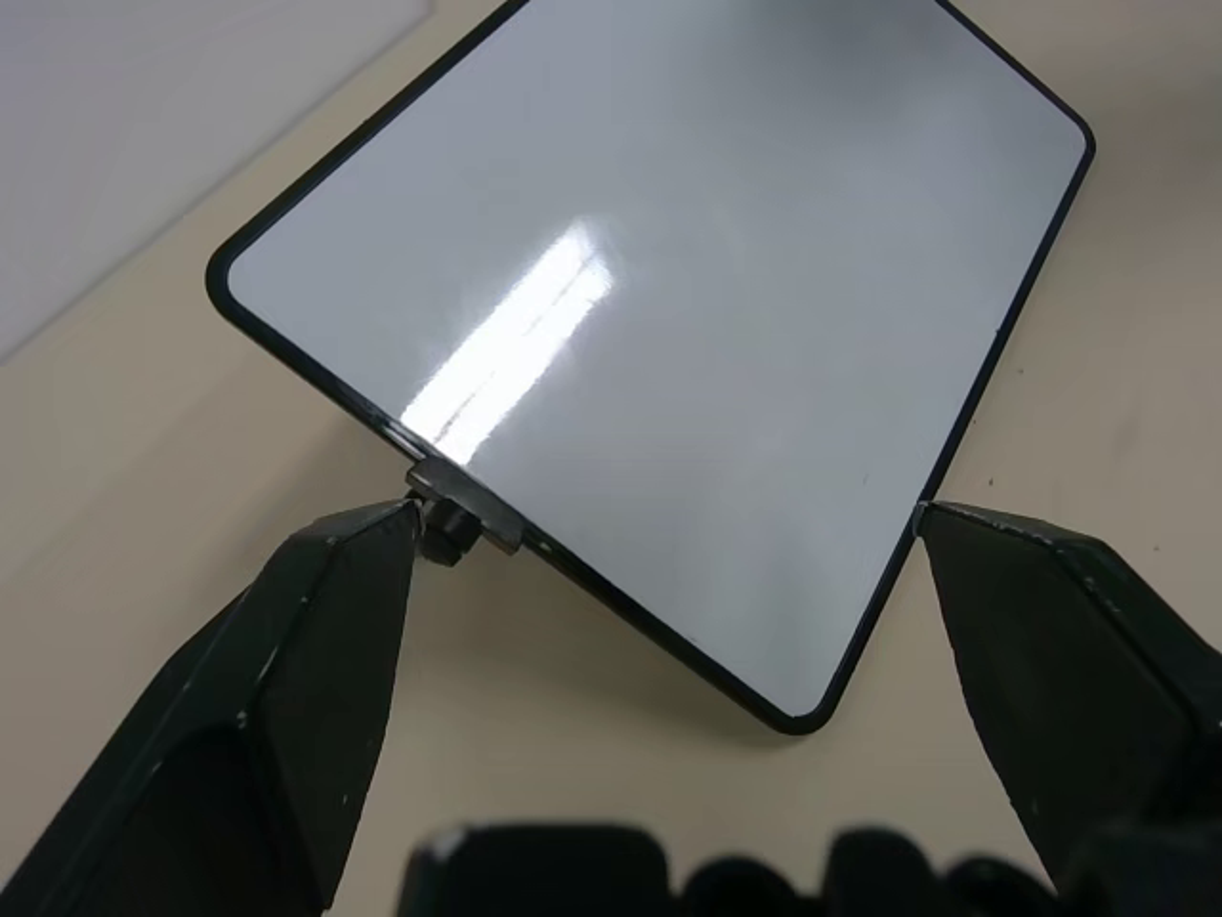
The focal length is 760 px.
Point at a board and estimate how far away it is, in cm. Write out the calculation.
Pixel: (688, 304)
Edges: (447, 56), (959, 440)
Apparent size = √((959 − 447)² + (440 − 56)²) = 640 px
Physical size ≈ 18.9 cm
Depth = focal length × physical size / apparent size = 760 × 18.9 / 640 = 22.4 cm
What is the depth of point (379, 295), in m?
0.185
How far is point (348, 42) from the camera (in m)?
0.386
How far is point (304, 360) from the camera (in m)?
0.175
